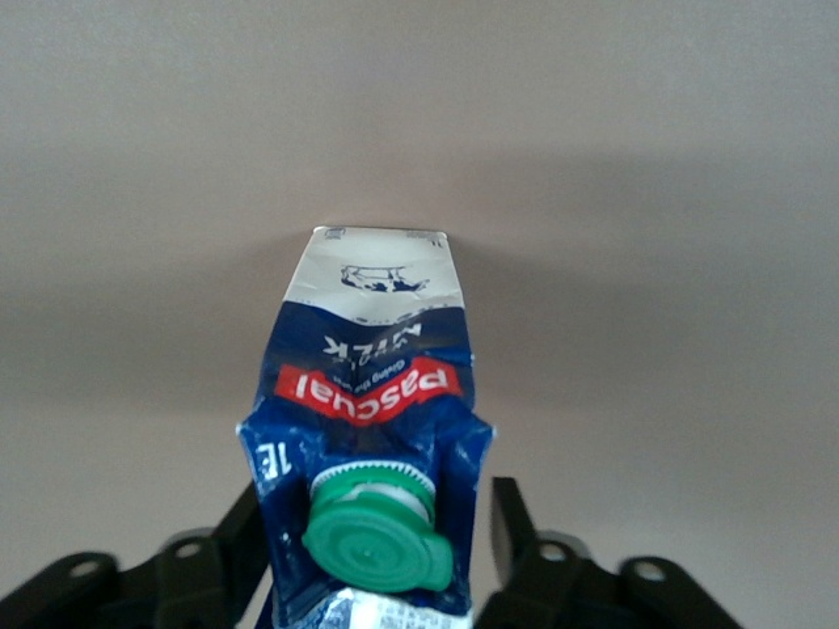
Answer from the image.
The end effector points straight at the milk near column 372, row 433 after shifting 0.2 cm left and 3.5 cm up.
